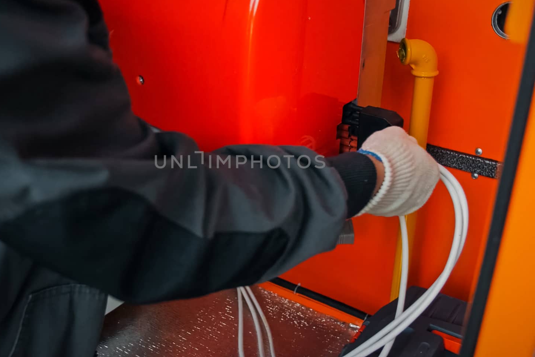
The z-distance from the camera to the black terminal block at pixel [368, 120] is 845 mm.
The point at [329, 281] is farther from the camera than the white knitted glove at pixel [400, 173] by 477 mm.
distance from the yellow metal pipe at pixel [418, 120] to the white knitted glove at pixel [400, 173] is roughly 200 mm
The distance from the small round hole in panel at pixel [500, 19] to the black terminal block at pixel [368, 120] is 231 mm.
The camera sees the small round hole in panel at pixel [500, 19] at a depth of 861 mm.
